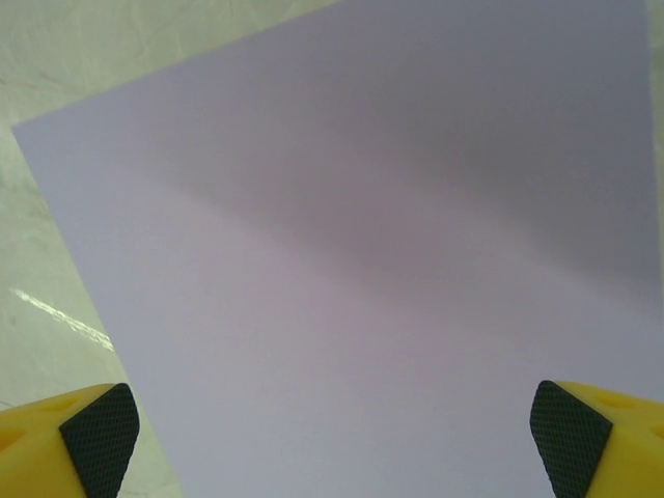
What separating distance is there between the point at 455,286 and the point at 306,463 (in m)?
0.100

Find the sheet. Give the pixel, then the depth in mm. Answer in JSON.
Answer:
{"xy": [363, 259], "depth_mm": 136}

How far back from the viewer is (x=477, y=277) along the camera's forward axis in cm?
13.0

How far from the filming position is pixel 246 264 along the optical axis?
145mm

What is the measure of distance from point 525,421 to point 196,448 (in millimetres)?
136

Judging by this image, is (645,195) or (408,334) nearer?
(645,195)

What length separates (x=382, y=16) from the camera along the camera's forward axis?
0.366 feet

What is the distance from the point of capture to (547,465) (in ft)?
0.292

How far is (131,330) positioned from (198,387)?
0.118 feet

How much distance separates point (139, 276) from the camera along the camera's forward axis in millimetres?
156

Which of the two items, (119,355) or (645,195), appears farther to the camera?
(119,355)

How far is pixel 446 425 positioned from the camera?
15.0 cm

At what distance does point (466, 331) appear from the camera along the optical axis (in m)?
0.137

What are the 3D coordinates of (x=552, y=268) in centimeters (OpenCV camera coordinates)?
(6.9, 0.5, 12.4)

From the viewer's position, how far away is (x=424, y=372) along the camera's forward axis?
14.5cm

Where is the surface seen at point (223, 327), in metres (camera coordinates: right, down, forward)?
(-0.039, 0.029, 0.156)

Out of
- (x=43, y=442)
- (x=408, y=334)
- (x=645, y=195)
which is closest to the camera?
(x=43, y=442)

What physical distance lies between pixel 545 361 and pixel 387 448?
0.068 metres
